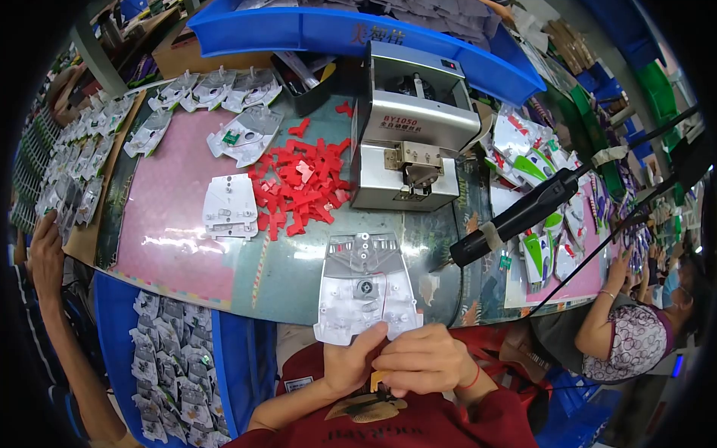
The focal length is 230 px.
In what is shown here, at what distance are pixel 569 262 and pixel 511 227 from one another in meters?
0.319

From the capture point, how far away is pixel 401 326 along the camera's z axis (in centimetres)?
21.6

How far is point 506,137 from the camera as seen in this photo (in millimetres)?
324

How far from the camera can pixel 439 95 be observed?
0.266 meters

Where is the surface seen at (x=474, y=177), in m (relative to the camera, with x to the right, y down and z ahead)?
(0.203, -0.083, 0.367)

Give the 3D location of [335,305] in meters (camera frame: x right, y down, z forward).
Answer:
(-0.023, 0.079, 0.218)

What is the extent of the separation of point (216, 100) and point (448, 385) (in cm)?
50.1

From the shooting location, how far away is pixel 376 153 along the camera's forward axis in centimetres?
25.4

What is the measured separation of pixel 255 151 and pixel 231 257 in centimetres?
15.5

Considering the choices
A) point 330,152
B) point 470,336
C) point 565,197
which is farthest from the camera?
point 470,336

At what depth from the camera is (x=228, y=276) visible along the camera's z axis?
273mm

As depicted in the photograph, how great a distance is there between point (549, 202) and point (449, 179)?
0.130 meters

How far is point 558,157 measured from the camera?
33.7 centimetres

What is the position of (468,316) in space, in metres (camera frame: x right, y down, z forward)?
(0.172, 0.143, 0.313)

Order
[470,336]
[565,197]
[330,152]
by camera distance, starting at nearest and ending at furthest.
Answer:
[565,197], [330,152], [470,336]

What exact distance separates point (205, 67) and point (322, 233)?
43.1cm

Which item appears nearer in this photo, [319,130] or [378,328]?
[378,328]

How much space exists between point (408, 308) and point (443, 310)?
0.407 ft

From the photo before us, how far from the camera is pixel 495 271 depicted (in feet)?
1.105

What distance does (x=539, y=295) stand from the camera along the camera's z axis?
0.335m

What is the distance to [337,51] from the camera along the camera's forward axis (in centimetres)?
25.2

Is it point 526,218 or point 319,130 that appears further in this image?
point 319,130

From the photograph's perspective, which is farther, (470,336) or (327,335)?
(470,336)
